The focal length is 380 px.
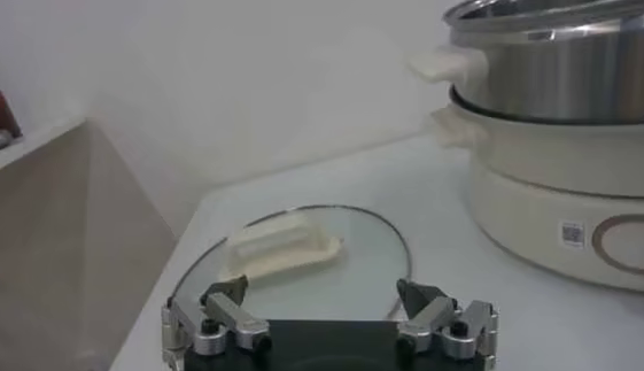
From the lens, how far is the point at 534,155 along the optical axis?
28.5 cm

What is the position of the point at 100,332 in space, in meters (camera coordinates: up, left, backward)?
(-0.362, 0.547, -0.900)

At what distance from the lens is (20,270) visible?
815 mm

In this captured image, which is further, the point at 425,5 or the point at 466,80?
the point at 425,5

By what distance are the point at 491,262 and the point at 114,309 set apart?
852mm

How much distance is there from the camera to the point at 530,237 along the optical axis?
1.060 ft

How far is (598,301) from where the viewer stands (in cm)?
29.6

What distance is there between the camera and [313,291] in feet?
1.30

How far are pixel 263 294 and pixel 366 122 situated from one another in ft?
1.24

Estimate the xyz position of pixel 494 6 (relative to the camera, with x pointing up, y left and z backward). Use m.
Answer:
(0.188, -0.180, -0.403)

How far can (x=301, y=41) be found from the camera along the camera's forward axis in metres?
0.61

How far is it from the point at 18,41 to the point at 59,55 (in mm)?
64

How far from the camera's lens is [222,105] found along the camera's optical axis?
65.7 cm

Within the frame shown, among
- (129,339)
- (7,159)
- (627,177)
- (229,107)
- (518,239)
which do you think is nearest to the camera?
(627,177)

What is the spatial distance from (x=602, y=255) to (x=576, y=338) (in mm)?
63

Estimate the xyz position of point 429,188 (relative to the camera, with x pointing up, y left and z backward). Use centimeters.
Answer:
(-0.5, -14.5, -51.4)

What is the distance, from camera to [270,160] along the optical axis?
2.302 ft

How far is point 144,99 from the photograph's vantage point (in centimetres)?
65.0

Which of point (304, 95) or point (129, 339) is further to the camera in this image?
point (304, 95)

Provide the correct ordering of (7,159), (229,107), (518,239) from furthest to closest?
(229,107) → (7,159) → (518,239)

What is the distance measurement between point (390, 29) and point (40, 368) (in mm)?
1179

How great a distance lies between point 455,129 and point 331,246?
176 mm

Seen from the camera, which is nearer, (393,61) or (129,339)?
(129,339)
